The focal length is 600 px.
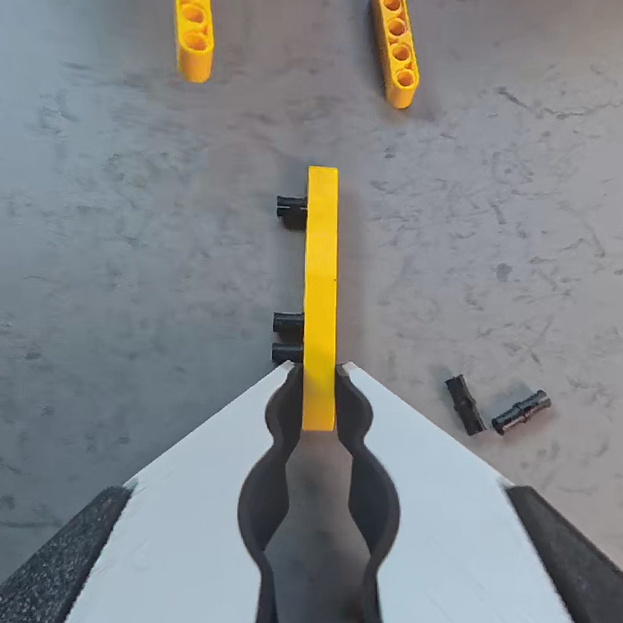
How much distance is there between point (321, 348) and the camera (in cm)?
14.9

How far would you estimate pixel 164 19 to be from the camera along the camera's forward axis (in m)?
0.190

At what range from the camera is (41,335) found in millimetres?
154

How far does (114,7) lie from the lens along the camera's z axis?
0.190 m

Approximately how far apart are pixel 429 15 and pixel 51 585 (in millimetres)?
189

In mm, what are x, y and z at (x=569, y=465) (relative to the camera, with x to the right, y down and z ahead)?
(69, 42, 154)

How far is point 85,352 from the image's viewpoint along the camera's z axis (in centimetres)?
15.3

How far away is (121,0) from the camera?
0.191 meters

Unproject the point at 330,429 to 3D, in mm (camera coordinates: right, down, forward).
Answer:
(5, 30, 146)

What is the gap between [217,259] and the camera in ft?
0.543

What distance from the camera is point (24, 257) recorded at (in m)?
0.161

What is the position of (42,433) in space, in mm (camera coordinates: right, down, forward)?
(-66, 31, 145)

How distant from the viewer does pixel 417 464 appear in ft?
0.317
